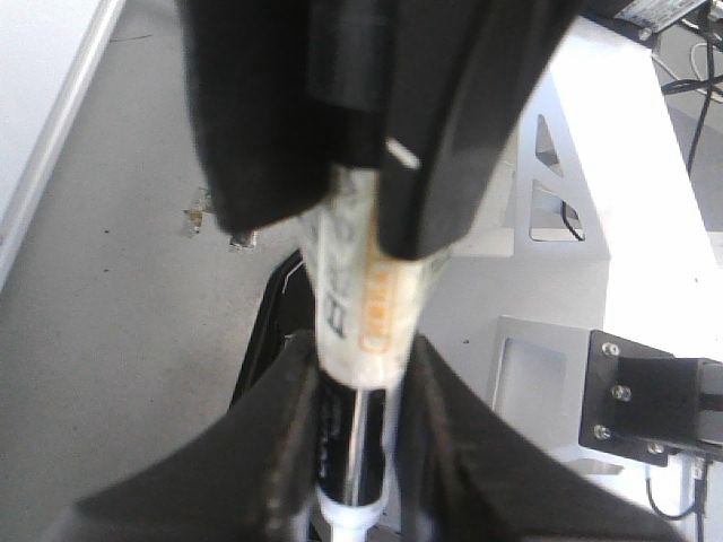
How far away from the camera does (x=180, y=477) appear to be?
0.065 m

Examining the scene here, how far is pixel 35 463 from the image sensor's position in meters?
0.882

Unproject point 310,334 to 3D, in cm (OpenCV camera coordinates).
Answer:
(-1.1, 1.8, 11.3)

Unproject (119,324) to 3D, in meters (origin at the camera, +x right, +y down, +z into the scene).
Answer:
(-0.423, 0.137, 0.969)

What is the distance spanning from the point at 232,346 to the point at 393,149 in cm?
101.2

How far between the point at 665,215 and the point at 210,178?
20.11 inches

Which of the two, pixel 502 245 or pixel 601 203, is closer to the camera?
pixel 601 203

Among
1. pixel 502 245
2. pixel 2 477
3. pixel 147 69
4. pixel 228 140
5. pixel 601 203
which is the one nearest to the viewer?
pixel 228 140

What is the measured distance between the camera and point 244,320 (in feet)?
3.428

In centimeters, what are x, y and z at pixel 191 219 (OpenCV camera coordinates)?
(-32.4, -5.0, 105.2)

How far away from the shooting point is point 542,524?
0.183ft

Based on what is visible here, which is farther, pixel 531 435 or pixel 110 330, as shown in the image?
pixel 110 330

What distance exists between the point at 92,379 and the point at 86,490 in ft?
0.567

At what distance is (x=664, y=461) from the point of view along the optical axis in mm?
353

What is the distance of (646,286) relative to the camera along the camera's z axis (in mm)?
507

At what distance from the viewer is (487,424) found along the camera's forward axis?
85mm

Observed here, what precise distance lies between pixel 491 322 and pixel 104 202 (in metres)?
0.749

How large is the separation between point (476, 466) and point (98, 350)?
100.5 cm

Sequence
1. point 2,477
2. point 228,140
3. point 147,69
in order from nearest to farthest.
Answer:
point 228,140 < point 2,477 < point 147,69

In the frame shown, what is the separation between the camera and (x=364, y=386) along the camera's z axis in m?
0.094

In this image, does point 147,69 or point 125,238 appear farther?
point 147,69

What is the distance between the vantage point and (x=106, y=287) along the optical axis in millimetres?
976

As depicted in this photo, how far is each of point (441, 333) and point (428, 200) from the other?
0.610 m
